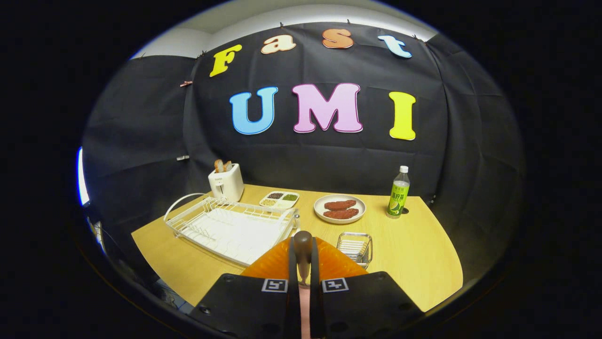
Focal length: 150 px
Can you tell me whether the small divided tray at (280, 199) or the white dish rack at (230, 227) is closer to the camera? the white dish rack
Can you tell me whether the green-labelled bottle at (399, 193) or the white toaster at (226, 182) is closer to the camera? the green-labelled bottle
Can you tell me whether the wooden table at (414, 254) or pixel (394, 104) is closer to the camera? the wooden table at (414, 254)
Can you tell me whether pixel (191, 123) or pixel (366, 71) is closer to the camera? pixel (366, 71)
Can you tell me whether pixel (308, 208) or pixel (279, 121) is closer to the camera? pixel (308, 208)
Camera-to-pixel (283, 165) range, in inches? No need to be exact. 32 inches
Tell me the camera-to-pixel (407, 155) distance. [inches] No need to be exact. 26 inches
